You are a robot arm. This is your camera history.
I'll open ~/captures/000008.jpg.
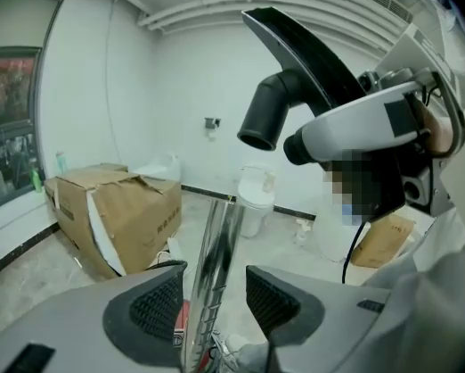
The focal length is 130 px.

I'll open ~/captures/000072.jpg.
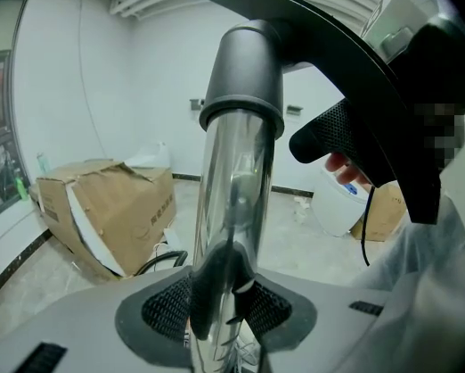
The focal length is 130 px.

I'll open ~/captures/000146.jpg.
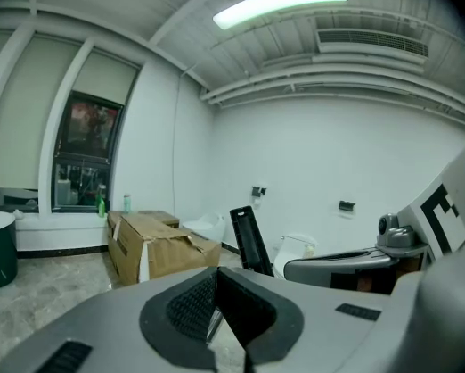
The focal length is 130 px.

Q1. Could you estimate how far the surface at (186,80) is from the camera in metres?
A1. I'd estimate 1.9m.

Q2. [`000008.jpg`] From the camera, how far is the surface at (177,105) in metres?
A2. I'd estimate 1.6m.

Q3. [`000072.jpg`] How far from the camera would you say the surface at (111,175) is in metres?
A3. It's about 0.5m away.

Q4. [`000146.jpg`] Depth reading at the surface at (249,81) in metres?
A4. Close to 1.7m.

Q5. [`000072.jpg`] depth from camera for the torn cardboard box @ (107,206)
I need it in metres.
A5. Somewhere near 0.4m.

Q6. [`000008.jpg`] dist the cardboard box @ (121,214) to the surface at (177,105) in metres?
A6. 1.7m or so.

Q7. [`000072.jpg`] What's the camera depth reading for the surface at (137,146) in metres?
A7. It's 1.7m away.

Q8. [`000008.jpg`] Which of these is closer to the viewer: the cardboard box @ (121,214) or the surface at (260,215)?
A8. The cardboard box @ (121,214) is closer to the camera.

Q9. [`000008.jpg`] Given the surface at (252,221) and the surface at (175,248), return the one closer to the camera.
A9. The surface at (175,248), it seems.

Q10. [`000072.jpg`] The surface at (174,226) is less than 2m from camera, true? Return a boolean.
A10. True

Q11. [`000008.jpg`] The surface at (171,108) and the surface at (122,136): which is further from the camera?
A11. It's the surface at (171,108).

